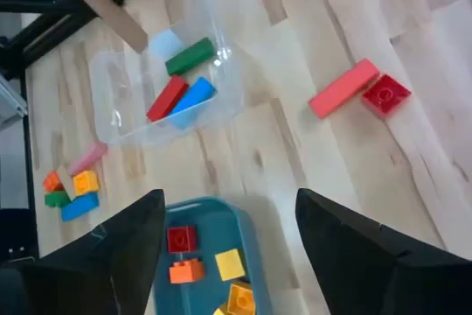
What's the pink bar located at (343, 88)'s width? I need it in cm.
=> ~2.5 centimeters
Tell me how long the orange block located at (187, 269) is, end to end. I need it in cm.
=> ~4.4 centimeters
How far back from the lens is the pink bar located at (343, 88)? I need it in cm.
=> ~31.2 centimeters
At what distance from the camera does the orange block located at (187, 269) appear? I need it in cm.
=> ~34.4 centimeters
